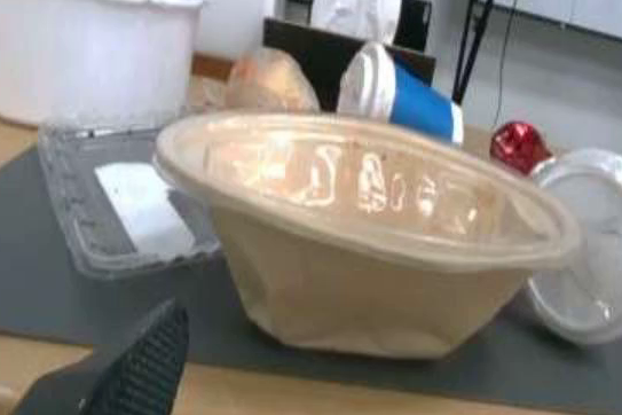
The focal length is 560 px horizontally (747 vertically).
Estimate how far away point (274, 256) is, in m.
0.216
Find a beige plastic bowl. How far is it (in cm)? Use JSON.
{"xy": [374, 239], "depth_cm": 19.8}
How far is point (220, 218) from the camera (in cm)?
21.9
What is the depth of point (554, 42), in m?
2.812
